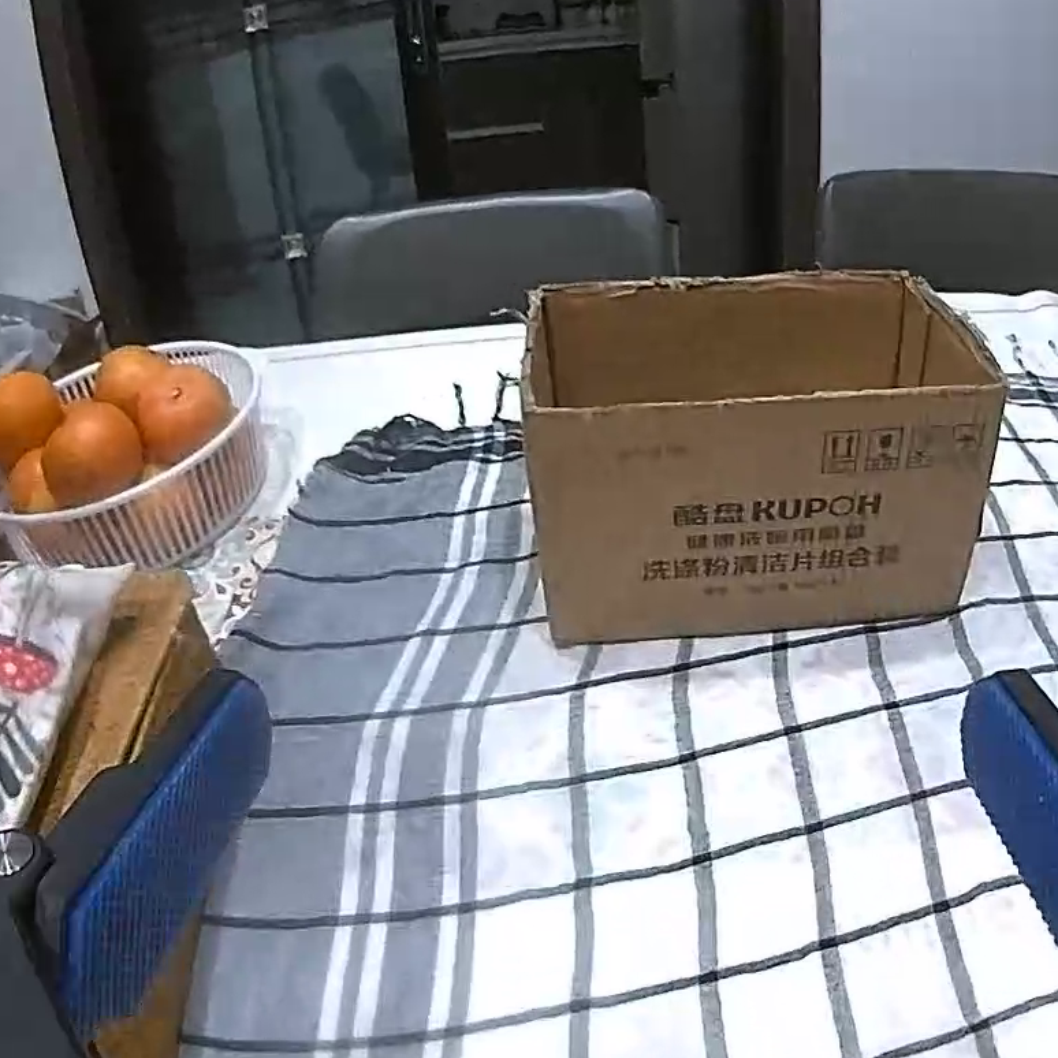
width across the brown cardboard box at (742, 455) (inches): 8.8
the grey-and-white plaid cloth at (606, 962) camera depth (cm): 29.4
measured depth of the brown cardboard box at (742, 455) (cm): 38.2
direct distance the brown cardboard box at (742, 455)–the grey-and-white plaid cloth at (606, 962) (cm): 23.1
